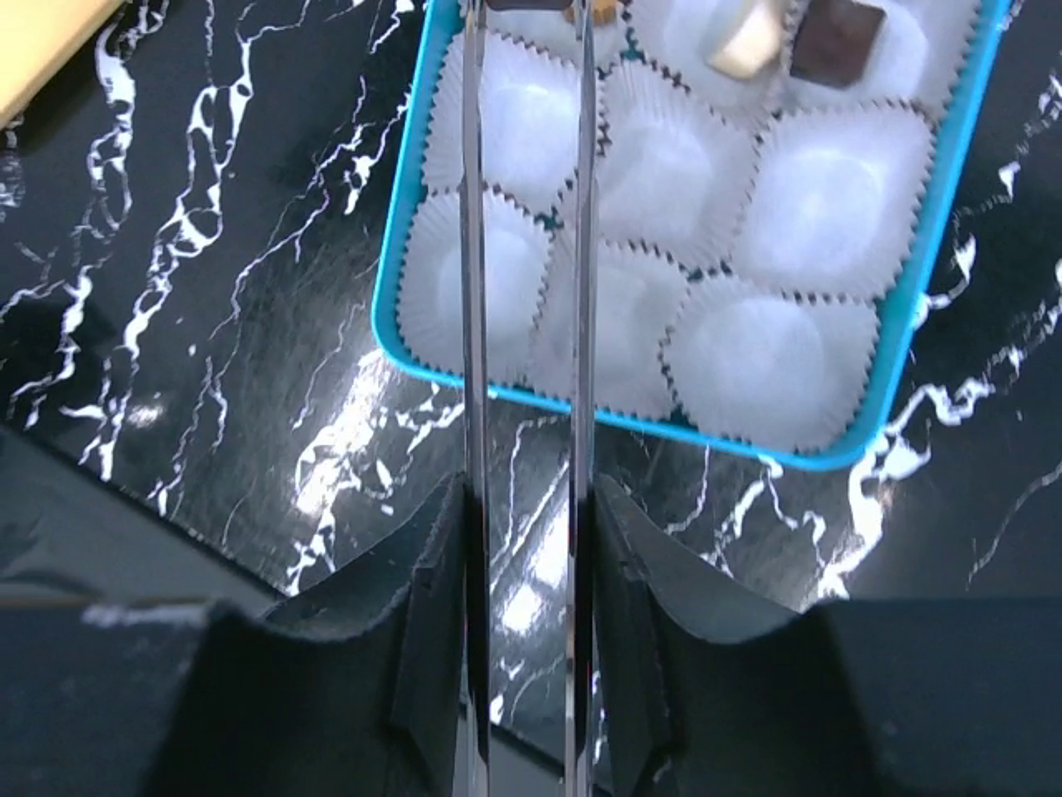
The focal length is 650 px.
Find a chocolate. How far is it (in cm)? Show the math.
Position in the image: (838, 32)
Edges: (798, 30), (871, 54)
Size in pixels = √((871 − 798)² + (54 − 30)²) = 77 px
Actual size ≈ 2.9 cm
Depth = focal length × actual size ÷ size in pixels = 650 × 2.9 ÷ 77 = 24.5 cm
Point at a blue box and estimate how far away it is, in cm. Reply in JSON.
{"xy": [898, 308], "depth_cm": 22.6}
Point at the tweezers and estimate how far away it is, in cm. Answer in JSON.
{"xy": [482, 535], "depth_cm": 13.9}
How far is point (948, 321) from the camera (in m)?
0.26
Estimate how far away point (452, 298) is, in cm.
28.3
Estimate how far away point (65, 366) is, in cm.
31.7
